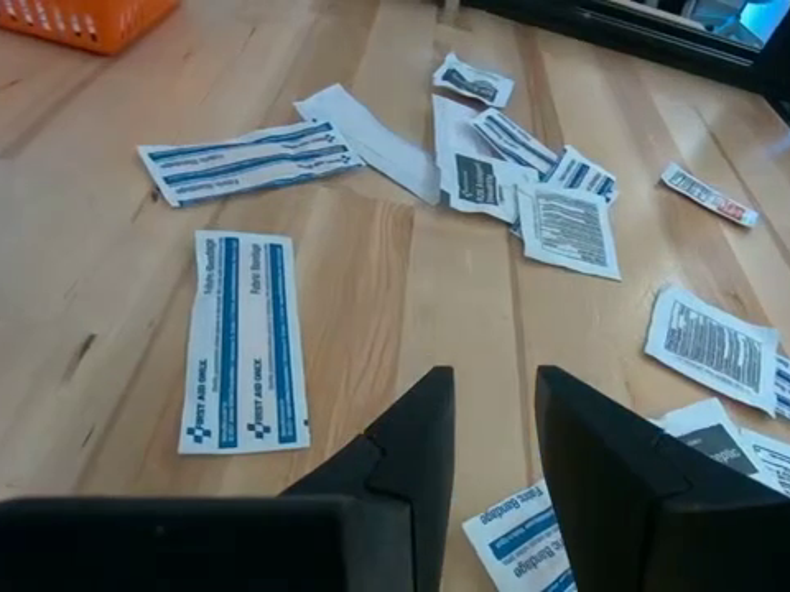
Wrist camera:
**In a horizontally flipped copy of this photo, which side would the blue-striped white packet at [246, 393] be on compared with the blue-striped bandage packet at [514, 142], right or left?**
Right

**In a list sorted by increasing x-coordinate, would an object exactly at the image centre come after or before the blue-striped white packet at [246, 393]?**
After

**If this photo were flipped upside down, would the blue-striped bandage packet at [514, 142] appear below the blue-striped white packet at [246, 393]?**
Yes

